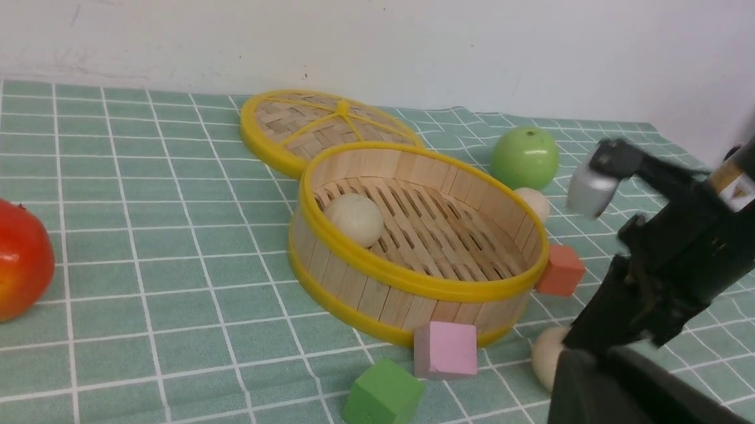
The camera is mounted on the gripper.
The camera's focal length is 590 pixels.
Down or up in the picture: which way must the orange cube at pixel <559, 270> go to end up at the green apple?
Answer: up
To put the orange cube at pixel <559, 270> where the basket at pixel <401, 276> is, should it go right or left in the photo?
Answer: left
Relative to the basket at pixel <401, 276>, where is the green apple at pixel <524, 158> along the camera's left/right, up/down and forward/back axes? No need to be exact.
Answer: right: 16 centimeters, up: 12 centimeters, forward: 27 centimeters
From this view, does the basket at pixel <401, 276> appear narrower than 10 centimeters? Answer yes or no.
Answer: no
